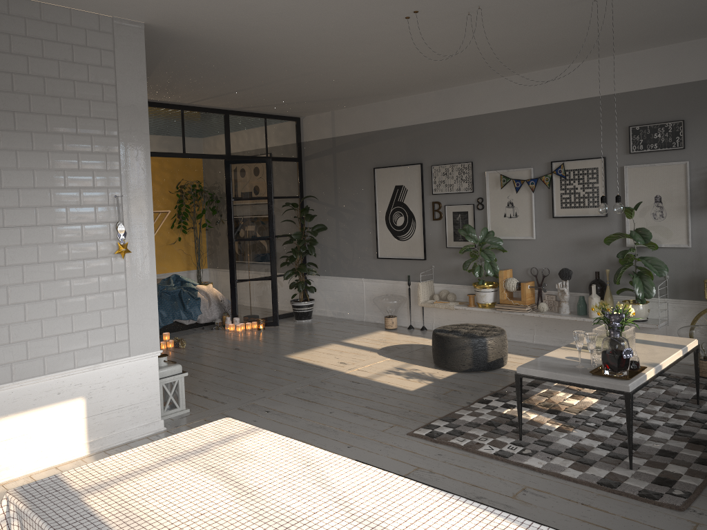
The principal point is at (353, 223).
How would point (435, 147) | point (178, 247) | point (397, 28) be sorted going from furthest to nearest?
point (178, 247) → point (435, 147) → point (397, 28)

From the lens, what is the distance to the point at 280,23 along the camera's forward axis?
4588 millimetres

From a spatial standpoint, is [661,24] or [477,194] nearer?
[661,24]

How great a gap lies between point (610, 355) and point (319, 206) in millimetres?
5915

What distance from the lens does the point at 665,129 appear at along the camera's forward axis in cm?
578

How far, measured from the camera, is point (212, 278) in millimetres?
11116

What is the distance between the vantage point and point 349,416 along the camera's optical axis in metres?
4.66

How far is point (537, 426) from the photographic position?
4248 millimetres

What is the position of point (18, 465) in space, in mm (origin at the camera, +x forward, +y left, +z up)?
(3809, 2086, -1511)

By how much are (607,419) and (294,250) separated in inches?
198

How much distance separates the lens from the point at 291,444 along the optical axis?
2106 mm

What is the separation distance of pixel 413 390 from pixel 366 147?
4.02 metres

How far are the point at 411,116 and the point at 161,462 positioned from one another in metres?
6.40

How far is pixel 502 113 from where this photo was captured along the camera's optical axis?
275 inches

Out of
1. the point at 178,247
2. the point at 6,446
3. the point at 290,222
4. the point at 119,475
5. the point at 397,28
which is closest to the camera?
the point at 119,475

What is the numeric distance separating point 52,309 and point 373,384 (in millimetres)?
2772

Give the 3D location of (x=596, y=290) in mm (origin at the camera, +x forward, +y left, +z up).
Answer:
(6133, -2444, -679)

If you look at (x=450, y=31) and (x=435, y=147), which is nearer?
(x=450, y=31)

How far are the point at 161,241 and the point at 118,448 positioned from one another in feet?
21.8

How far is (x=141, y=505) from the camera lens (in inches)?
67.1

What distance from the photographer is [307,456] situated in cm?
200

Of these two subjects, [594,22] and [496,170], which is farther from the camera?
[496,170]

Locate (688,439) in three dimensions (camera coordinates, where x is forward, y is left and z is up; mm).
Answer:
(3914, -2143, -1384)
